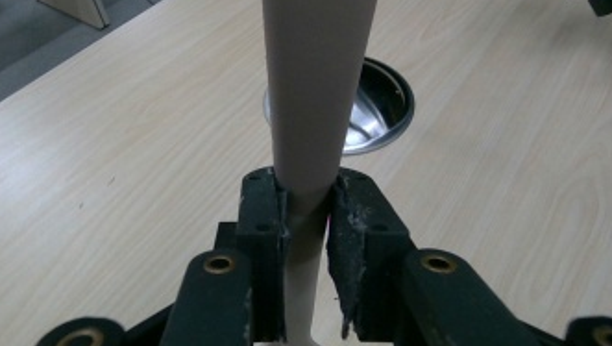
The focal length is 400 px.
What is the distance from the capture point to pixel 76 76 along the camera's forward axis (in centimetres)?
43.2

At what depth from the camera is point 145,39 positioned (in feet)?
1.553

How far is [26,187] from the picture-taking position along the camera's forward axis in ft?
1.104

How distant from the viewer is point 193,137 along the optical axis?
374mm

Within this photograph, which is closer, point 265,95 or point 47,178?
point 47,178

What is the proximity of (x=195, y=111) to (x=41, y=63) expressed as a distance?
4.432ft

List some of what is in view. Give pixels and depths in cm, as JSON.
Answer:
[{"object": "spoon", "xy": [315, 89], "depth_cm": 7.3}]

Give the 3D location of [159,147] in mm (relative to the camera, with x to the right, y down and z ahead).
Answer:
(-137, -24, 366)

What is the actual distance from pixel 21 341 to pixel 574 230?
406 mm

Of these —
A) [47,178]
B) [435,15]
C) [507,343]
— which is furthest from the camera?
[435,15]

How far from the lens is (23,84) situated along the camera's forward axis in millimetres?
1314

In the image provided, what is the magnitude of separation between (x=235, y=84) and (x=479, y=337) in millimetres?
395

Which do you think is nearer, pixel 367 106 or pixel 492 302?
pixel 492 302

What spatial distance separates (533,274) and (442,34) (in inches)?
11.59

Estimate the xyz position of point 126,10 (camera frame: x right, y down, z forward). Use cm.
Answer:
(-73.4, -66.6, 157.6)

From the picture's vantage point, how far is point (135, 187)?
0.338m

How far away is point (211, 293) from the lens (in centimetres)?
6.3

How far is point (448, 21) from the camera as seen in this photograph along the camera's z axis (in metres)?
0.492
